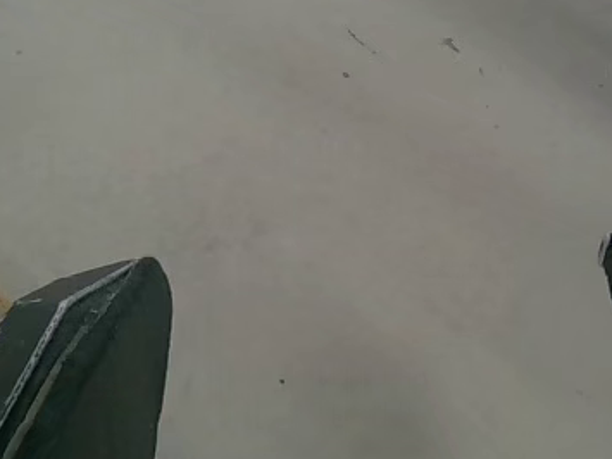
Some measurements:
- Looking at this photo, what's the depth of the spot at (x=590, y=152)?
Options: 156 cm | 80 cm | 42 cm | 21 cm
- 21 cm
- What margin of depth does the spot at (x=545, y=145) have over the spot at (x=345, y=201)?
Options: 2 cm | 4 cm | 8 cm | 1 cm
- 4 cm
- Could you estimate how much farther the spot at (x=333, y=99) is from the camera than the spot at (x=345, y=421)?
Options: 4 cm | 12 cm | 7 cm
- 7 cm
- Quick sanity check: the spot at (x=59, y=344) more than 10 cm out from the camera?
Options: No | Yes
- No
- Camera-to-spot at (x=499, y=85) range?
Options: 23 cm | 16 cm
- 23 cm
